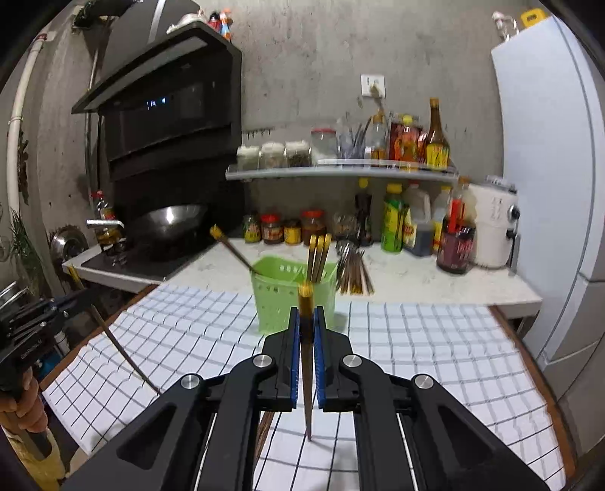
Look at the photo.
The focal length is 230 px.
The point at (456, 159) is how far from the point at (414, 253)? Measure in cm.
around 41.5 cm

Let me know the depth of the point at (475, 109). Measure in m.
around 0.585 m

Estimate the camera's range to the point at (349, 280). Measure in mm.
around 616 mm

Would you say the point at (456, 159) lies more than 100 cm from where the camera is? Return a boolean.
false

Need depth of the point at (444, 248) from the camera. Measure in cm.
around 61.9 cm

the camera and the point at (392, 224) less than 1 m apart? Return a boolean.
true

